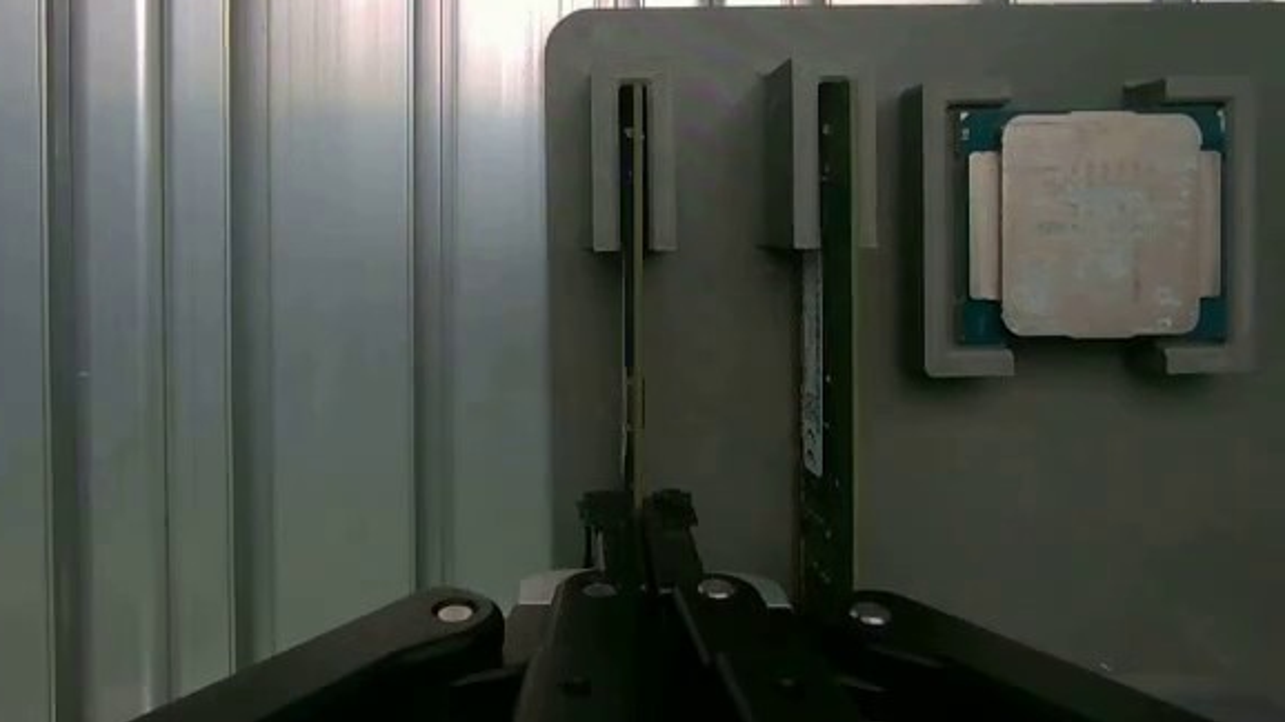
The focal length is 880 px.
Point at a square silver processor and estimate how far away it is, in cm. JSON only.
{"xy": [1103, 192], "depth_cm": 16.6}
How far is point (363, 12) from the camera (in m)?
0.188
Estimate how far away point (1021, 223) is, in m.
0.166
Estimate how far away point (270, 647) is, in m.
0.190
